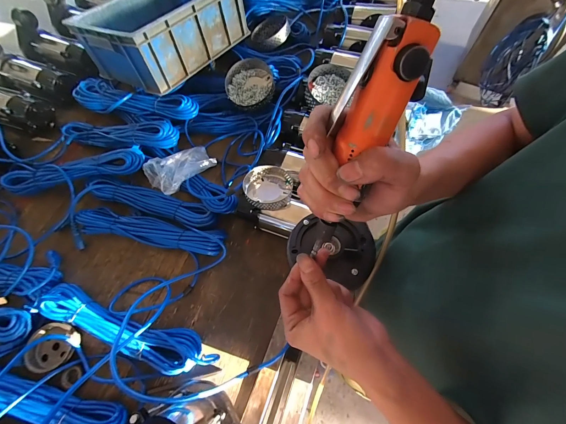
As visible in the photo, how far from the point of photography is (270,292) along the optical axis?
58.8cm

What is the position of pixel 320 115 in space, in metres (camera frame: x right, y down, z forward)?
(0.027, -0.069, 0.190)

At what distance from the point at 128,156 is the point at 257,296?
46.8 centimetres

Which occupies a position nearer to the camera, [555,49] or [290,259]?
[290,259]

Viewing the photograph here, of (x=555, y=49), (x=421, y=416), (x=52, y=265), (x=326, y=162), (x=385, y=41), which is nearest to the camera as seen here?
(x=385, y=41)

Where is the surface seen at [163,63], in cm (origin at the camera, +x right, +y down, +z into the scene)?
(-29.9, -37.2, 66.9)

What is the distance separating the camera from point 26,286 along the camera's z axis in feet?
1.849

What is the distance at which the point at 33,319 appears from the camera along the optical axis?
0.566 m

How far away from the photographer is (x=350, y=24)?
857 mm

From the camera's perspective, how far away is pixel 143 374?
51.5 cm

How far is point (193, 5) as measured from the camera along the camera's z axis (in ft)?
2.195

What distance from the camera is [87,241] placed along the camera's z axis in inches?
25.53

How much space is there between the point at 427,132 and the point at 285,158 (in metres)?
1.000

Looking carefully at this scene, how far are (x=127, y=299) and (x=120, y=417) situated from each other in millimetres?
215

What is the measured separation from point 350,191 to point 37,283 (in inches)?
27.96

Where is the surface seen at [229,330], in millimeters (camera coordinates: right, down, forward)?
(-113, 251, 560)

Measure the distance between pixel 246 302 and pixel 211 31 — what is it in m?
0.738

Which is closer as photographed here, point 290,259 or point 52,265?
point 290,259

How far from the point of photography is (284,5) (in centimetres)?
98.9

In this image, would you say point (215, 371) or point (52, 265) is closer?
point (215, 371)

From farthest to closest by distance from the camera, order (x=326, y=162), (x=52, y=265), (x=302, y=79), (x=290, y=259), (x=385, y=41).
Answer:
(x=302, y=79)
(x=52, y=265)
(x=290, y=259)
(x=326, y=162)
(x=385, y=41)

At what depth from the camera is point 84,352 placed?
535 mm

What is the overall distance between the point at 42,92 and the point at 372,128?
1.029 m
